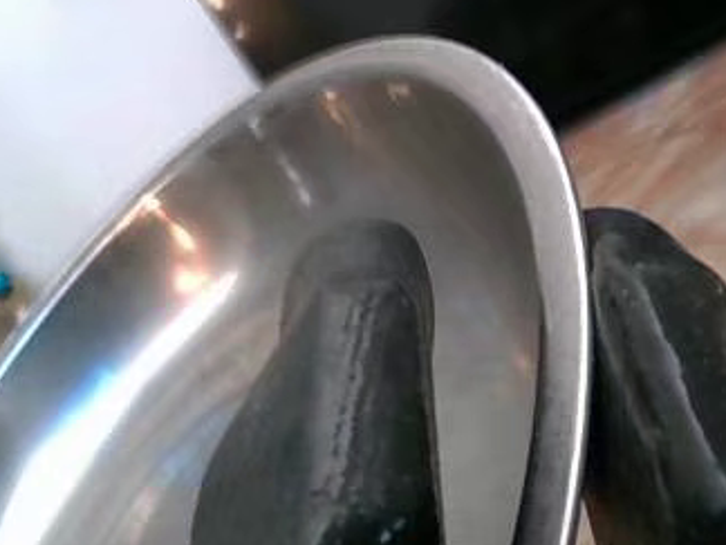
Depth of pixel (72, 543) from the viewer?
20.1 centimetres

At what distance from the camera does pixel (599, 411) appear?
7.3 centimetres

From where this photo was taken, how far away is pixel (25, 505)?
21.4 centimetres

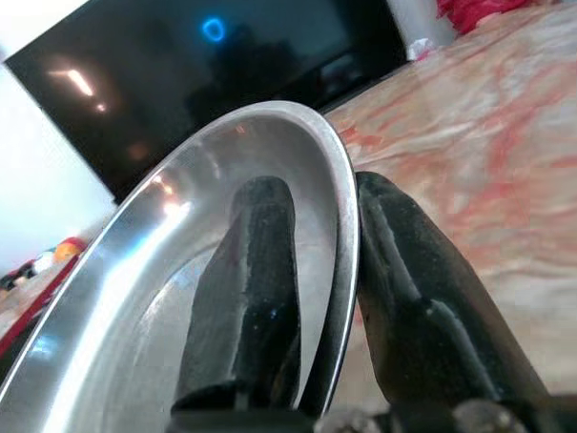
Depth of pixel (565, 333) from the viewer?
18.6 centimetres

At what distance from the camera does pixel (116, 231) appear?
21.4 centimetres

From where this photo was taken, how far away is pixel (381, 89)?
76.2 centimetres

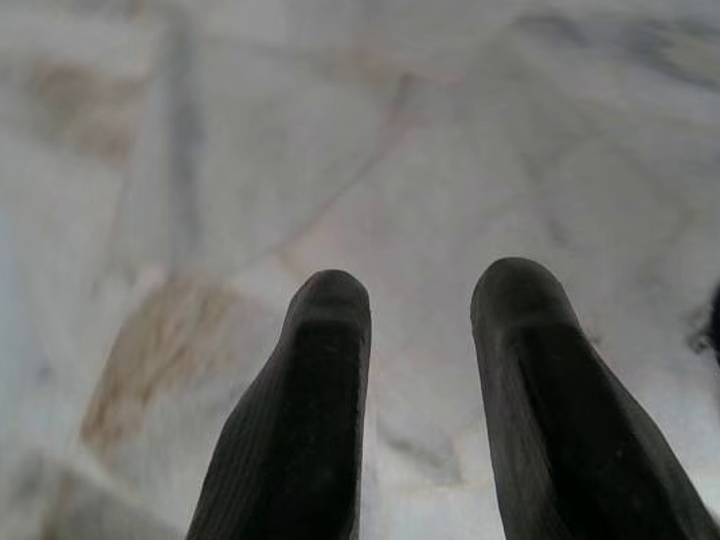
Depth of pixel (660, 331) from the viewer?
59.4 centimetres

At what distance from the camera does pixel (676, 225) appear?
59.3 centimetres

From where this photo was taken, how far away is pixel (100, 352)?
76.3 centimetres

